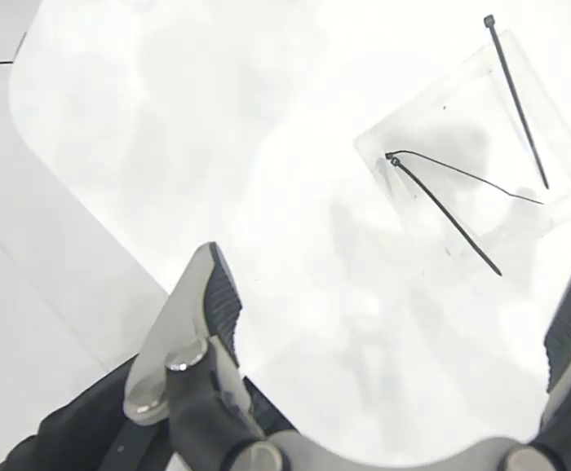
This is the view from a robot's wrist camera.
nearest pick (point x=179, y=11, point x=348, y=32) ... point x=348, y=32
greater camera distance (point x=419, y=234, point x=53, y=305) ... point x=53, y=305
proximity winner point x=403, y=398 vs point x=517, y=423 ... point x=517, y=423
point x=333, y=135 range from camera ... 9 inches
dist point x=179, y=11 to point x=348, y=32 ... 5 inches
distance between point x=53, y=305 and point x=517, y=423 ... 65 inches
